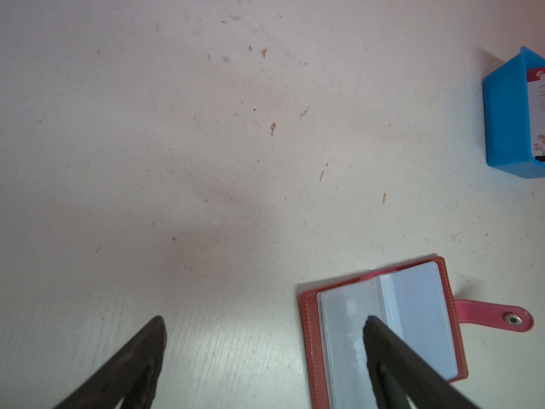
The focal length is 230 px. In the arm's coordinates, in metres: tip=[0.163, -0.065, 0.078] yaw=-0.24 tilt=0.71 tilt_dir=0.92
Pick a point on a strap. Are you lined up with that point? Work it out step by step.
Strap: pixel (504, 317)
Going straight down, the gripper lands at: (229, 296)
Gap right in the image ≈ 0.240 m
Gap up in the image ≈ -0.027 m
Image right, in the arm's axes = (cos(yaw), sin(yaw)) = (cos(-0.24), sin(-0.24)) = (0.971, -0.238)
Image up, in the arm's axes = (-sin(yaw), cos(yaw)) = (0.238, 0.971)
Move = gap right * image right + gap up * image up = 0.240 * (0.971, -0.238) + (-0.027) * (0.238, 0.971) = (0.227, -0.083) m
New position = tip + move = (0.163, -0.065) + (0.227, -0.083) = (0.390, -0.148) m
Distance to move = sqrt(0.227^2 + (-0.083)^2) = 0.242 m
Lined up (within 0.02 m)? 0.242 >= 0.02, so no
